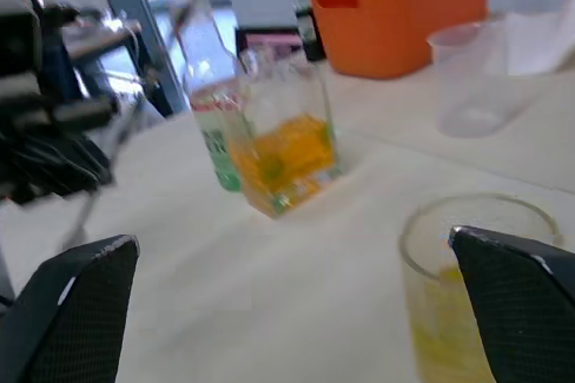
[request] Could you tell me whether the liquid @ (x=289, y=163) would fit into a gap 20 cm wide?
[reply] yes
